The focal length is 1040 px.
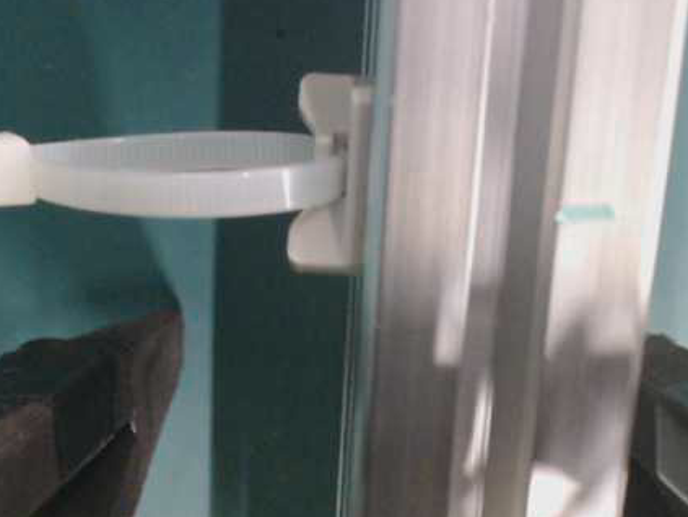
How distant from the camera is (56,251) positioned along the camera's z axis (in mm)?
169

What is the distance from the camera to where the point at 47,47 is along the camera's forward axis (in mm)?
161

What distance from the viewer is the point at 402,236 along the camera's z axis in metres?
0.110

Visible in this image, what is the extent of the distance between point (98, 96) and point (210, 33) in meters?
0.020

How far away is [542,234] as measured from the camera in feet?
0.371

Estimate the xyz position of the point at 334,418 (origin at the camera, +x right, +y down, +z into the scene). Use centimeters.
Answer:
(-0.2, 2.7, 17.3)

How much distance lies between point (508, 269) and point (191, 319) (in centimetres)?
7.2

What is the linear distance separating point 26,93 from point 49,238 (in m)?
0.023

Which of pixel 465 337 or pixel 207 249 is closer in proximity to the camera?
pixel 465 337

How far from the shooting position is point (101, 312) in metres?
0.171

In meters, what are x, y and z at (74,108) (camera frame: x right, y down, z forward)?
(-0.042, -0.024, 0.163)

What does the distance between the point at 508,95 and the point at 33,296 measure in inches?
3.72

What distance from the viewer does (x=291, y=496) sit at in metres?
0.177

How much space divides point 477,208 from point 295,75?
0.192 feet

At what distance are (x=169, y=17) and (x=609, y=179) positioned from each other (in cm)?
8.0

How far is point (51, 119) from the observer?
163mm

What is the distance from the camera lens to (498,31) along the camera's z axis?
108mm

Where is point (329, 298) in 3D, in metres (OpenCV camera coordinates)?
(-0.002, 0.006, 0.169)

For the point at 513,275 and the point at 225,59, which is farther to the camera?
the point at 225,59

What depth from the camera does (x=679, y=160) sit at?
16.4 centimetres

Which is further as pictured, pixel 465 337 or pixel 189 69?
pixel 189 69
